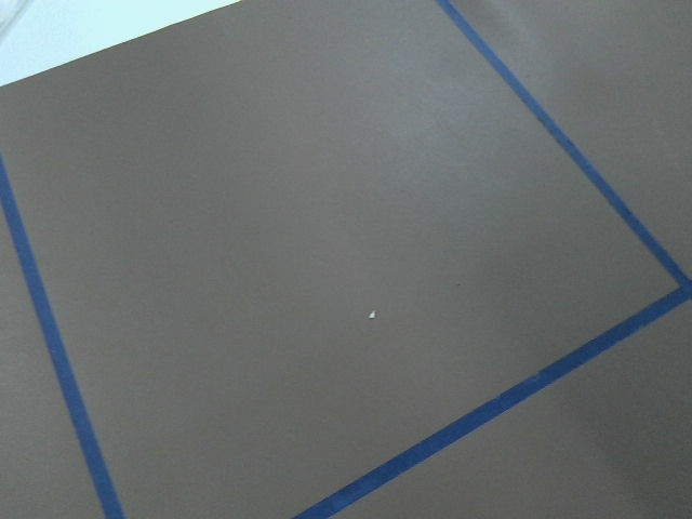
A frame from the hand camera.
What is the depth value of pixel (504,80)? In camera coordinates, pixel (504,80) has a depth of 42.3 centimeters.
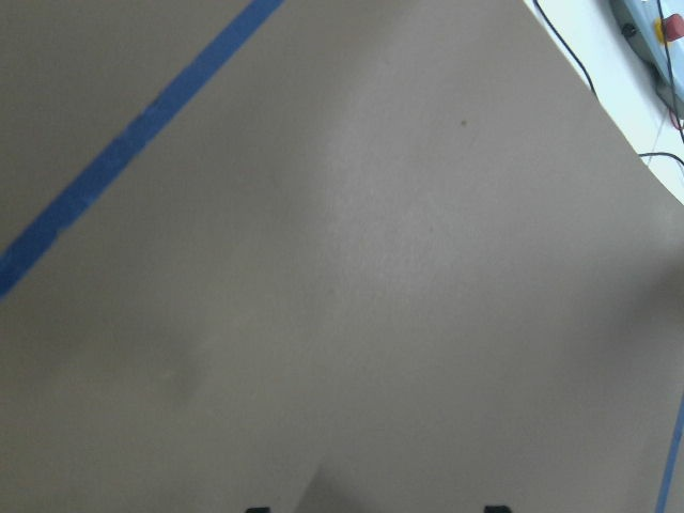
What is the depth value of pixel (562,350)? In camera coordinates, pixel (562,350) has a depth of 31.4 centimeters.
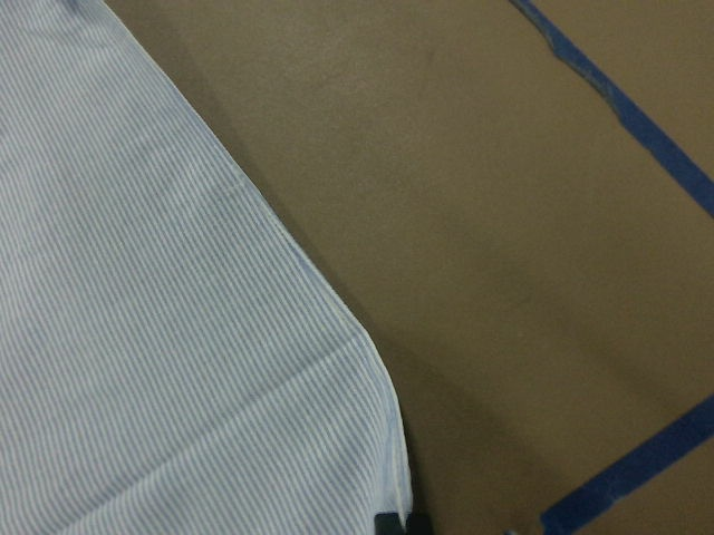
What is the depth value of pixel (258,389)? In camera coordinates, pixel (258,389) has a depth of 19.7 centimeters.
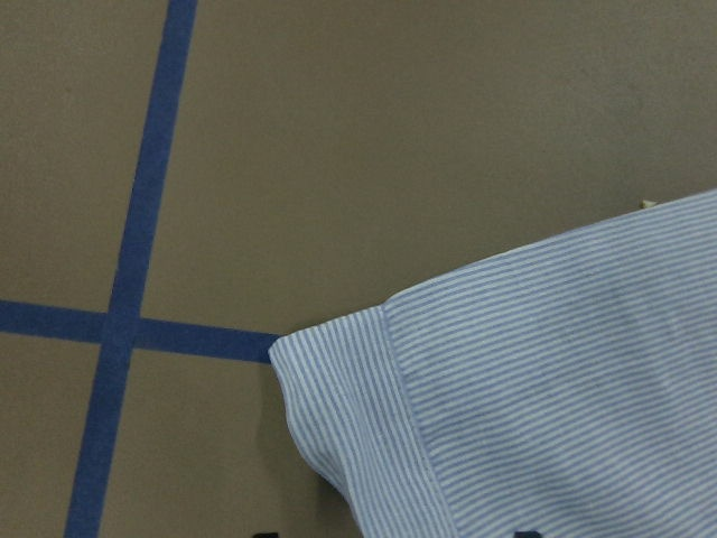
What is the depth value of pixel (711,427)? In camera coordinates, pixel (711,427) has a depth of 19.5 centimeters.
